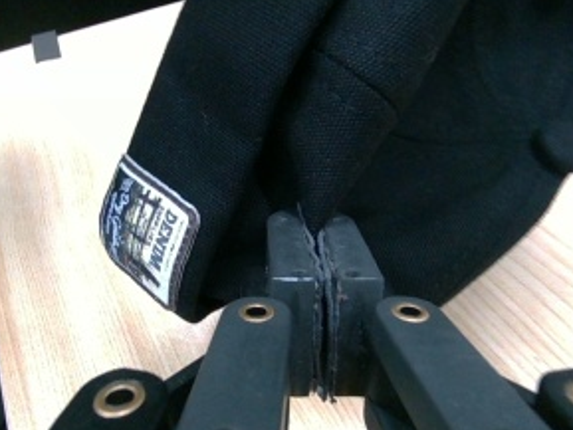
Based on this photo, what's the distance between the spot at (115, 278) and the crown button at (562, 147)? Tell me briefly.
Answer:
Best guess: 18.6 cm.
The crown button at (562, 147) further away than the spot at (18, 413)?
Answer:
No
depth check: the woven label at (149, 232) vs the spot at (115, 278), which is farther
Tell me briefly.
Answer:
The farther one is the spot at (115, 278).
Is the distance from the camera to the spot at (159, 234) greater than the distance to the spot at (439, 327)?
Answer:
Yes
